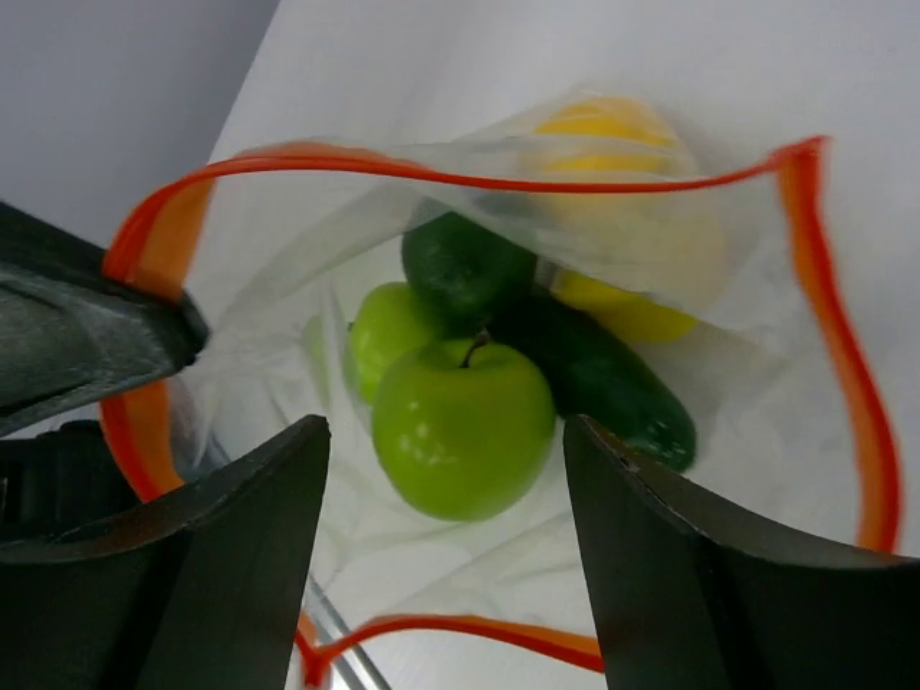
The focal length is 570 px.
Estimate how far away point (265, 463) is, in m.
0.105
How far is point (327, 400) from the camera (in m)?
0.422
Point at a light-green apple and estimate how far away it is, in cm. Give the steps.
Position in the image: (465, 416)
Endpoints: (374, 440), (554, 419)
Span in the image = √((554 - 374)² + (440 - 419)²) = 181 px
Real span ≈ 7.5 cm
Distance = focal length × real span / span in the image = 570 × 7.5 / 181 = 23.6 cm
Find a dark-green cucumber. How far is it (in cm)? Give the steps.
Position in the image: (598, 380)
Endpoints: (517, 303), (683, 469)
Span in the image = √((683 - 517)² + (469 - 303)²) = 235 px
Real span ≈ 10.2 cm
Distance = focal length × real span / span in the image = 570 × 10.2 / 235 = 24.7 cm
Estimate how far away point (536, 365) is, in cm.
24.9
